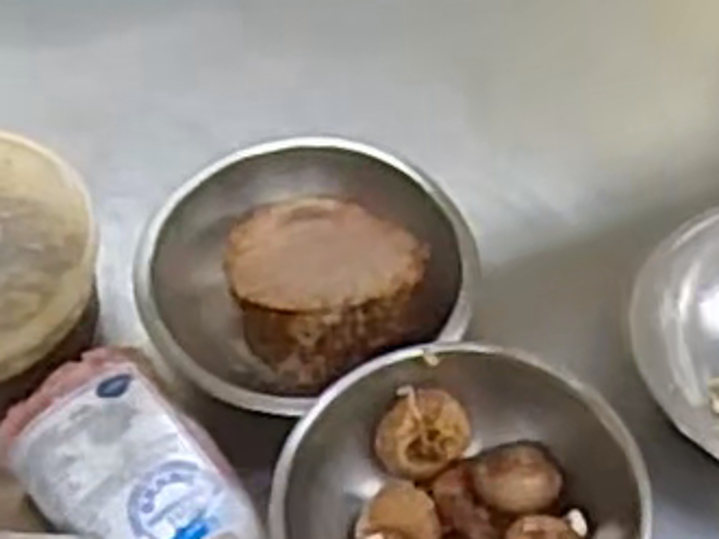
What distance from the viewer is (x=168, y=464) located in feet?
2.16

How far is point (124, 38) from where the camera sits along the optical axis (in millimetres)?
908

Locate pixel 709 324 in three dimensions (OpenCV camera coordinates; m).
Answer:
(0.187, 0.029, 0.733)

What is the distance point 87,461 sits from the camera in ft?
2.21

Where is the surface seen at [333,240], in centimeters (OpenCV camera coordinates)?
(-1.3, -1.5, 74.2)

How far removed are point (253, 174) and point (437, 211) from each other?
0.10 m

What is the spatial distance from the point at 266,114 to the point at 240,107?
17 millimetres

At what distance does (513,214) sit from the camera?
0.82 m

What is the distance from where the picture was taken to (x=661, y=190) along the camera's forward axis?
0.83m

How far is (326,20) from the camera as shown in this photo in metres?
0.91

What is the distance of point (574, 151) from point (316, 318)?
225mm

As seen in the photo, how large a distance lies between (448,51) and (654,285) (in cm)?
24.3

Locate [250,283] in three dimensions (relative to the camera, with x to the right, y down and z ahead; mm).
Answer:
(-56, 7, 726)

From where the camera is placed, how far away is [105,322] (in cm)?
78.2

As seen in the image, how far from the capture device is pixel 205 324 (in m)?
0.76

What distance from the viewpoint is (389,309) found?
71.4cm

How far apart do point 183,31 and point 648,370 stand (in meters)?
0.39

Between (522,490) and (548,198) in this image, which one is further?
(548,198)

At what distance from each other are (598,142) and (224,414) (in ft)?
0.96
